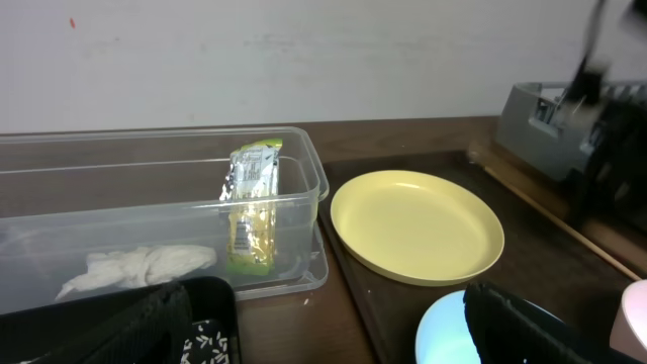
What's the distance to the plate @ column 419, row 229 from the camera position in millimetres? Answer in a sentence.
It's roughly 367mm from the lens.
Measure the sideways offset of the plate @ column 419, row 229 from the jaws. (Unit: millimetres) Answer in a sentence.
My estimate is 104mm right.
